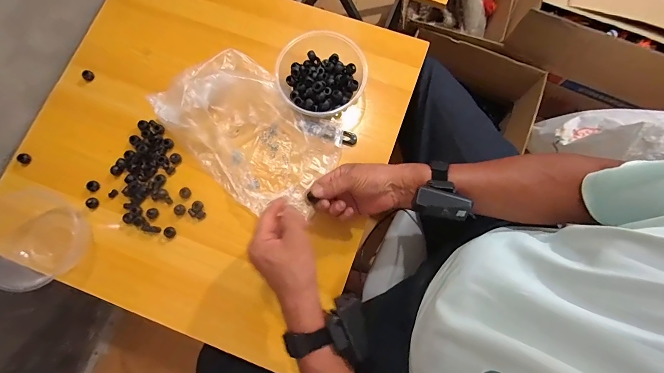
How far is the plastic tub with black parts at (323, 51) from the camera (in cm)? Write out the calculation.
Opposite edges: (274, 74), (368, 74)
Actual size ≈ 15.7 cm
Size in the image = 368 - 274 = 94 px
Focal length ≈ 320 px
Depth = focal length · actual size / size in the image = 320 · 15.7 / 94 = 53.4 cm
